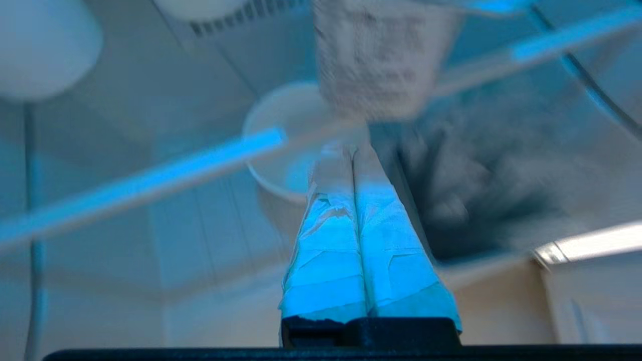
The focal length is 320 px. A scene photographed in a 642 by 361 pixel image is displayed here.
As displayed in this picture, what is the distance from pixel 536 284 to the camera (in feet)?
0.95

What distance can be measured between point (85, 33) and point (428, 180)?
176 mm

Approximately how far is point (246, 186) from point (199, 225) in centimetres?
4.9

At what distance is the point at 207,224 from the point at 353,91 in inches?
8.01

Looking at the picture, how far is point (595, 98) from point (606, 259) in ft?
0.35

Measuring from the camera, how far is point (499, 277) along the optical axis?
0.973 ft

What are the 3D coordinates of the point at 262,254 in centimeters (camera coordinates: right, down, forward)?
(-4.8, 5.8, 26.1)

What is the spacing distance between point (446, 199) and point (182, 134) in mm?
237

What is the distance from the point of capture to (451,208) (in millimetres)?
174

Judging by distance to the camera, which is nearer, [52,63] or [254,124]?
[52,63]

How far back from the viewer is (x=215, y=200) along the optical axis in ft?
0.91

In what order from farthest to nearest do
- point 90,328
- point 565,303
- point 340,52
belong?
point 565,303 > point 90,328 > point 340,52

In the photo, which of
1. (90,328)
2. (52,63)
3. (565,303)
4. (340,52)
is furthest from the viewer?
(565,303)

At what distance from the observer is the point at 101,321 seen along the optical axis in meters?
0.20

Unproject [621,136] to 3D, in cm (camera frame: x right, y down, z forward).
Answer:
(15.3, -2.3, 16.6)

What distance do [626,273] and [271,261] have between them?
9.10 inches

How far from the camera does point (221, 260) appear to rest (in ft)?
0.85

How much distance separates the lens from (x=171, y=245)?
26.5 cm

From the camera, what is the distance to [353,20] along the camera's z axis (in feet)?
0.28

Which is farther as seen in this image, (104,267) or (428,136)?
(104,267)

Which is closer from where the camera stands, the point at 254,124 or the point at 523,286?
the point at 254,124

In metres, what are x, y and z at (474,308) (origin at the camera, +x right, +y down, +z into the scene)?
(0.134, 0.112, 0.288)

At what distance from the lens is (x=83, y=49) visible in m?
0.14
